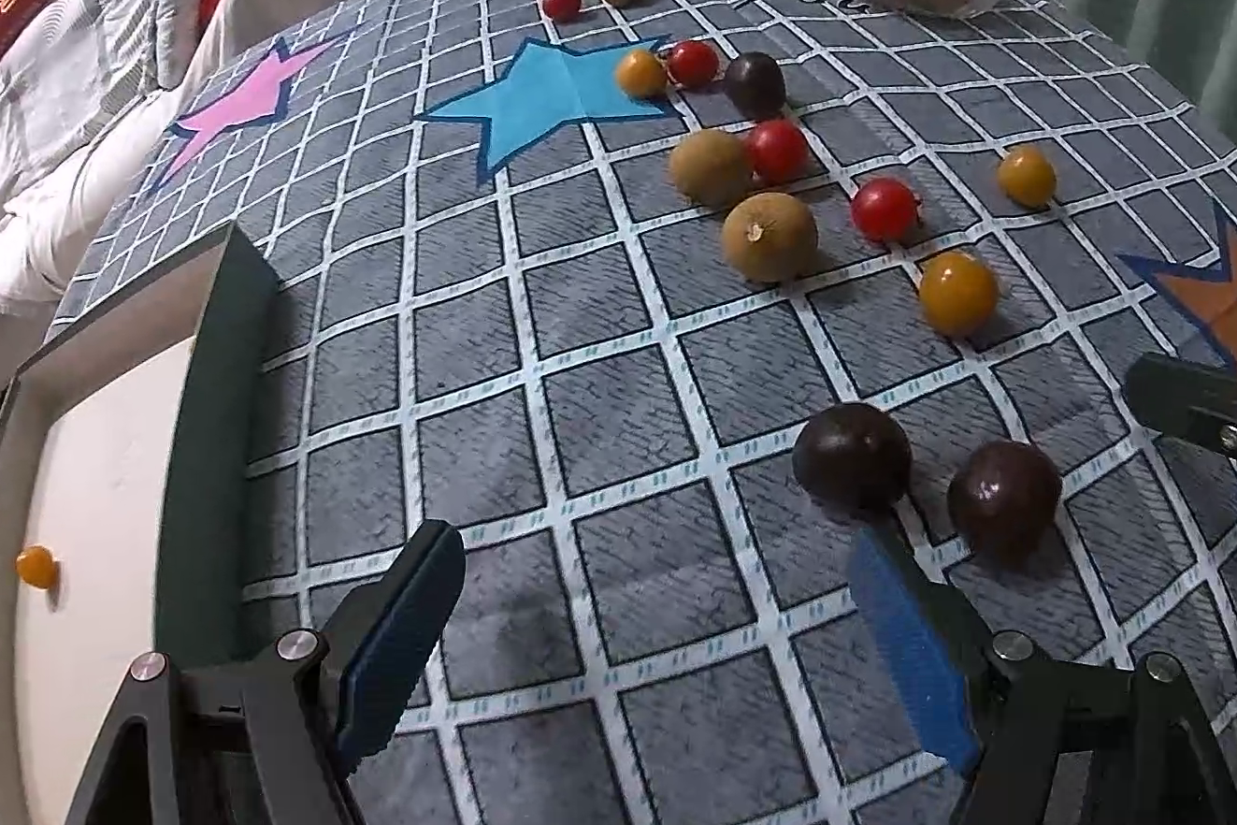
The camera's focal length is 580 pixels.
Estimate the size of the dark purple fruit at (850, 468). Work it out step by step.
True size ≈ 2.4 cm
Edge pixels: (837, 509), (871, 406)
Size in pixels = √((871 - 837)² + (509 - 406)²) = 108 px
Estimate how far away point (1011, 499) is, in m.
0.104
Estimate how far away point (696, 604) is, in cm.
12.0
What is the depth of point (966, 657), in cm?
6.7
